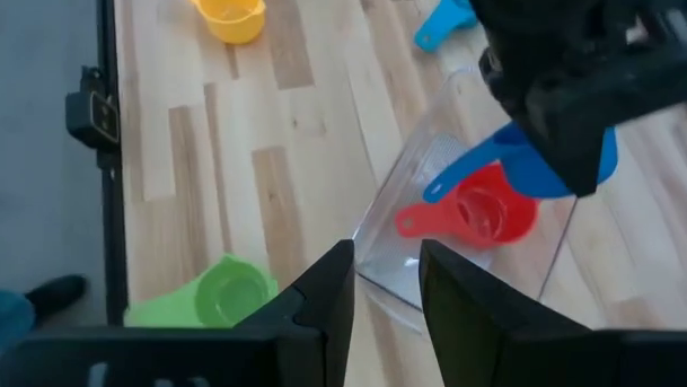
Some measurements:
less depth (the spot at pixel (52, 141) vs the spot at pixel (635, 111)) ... The spot at pixel (635, 111)
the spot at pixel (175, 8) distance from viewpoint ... 19 inches
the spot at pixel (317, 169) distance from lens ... 17 inches
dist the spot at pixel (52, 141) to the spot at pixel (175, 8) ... 44 inches
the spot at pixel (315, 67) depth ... 19 inches
